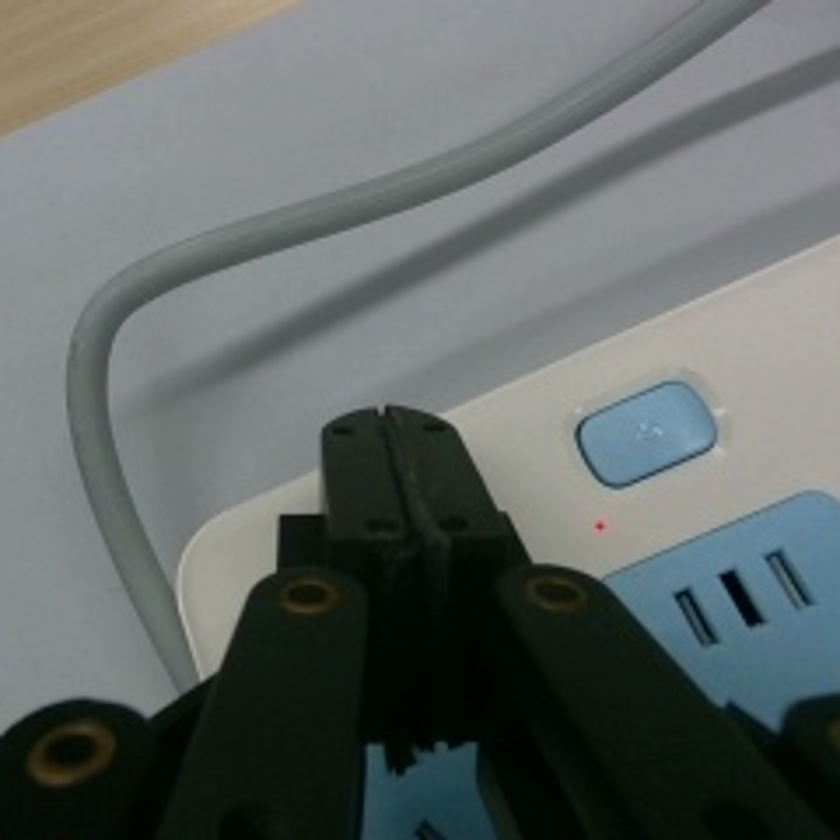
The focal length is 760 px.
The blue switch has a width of 12 mm.
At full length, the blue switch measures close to 19 mm.
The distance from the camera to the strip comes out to 101 mm.
